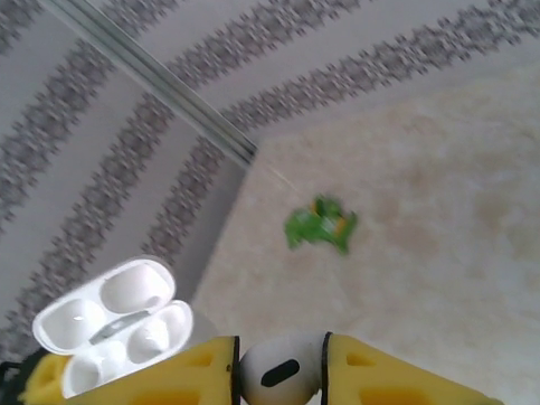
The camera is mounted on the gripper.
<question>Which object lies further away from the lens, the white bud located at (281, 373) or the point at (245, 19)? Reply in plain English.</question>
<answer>Of the two, the white bud located at (281, 373) and the point at (245, 19), the farther is the point at (245, 19).</answer>
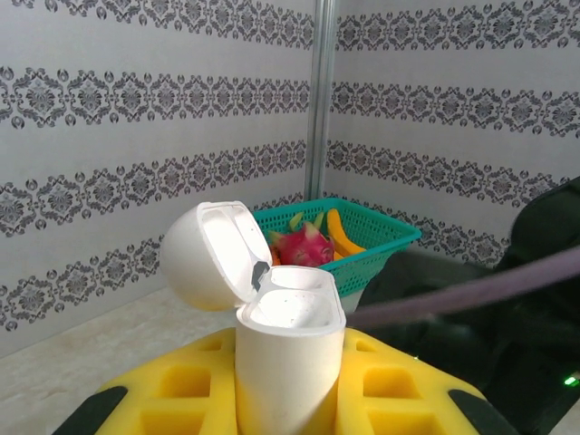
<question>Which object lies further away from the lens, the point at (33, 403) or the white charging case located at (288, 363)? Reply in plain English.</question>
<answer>Of the two, the point at (33, 403) and the white charging case located at (288, 363), the farther is the point at (33, 403).</answer>
